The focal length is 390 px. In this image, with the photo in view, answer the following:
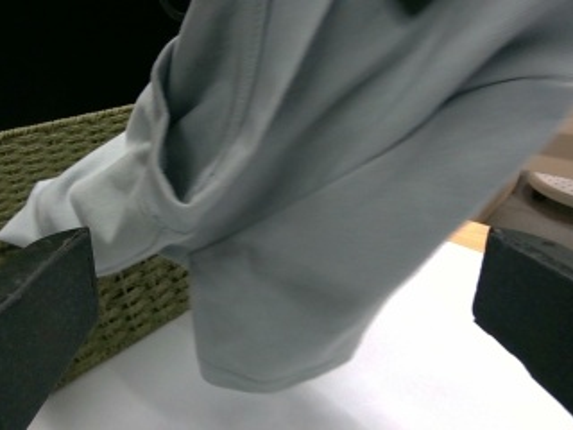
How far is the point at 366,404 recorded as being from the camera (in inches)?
9.77

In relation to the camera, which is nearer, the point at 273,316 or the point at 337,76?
the point at 337,76

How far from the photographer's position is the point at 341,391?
25.5 cm

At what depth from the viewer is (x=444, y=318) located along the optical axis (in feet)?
1.04

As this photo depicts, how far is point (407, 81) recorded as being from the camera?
116mm

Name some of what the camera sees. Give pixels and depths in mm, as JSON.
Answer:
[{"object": "hanging cloth", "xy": [355, 180], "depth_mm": 131}]

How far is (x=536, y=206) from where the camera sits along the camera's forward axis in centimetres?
170.0

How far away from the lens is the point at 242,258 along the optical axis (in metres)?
0.15

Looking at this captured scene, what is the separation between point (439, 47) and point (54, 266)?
0.11 m

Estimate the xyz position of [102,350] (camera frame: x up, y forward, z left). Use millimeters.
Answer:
(-98, 268, 132)

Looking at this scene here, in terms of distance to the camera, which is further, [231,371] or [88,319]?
[231,371]

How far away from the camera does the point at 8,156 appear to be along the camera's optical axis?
39.0 centimetres

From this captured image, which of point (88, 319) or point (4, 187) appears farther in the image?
point (4, 187)

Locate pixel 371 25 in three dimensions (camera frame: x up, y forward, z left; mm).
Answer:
(52, 110, -23)

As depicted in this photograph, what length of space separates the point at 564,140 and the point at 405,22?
1346mm

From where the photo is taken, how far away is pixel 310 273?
5.80 inches

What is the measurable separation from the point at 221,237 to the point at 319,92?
66 millimetres

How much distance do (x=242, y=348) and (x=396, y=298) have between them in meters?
0.20
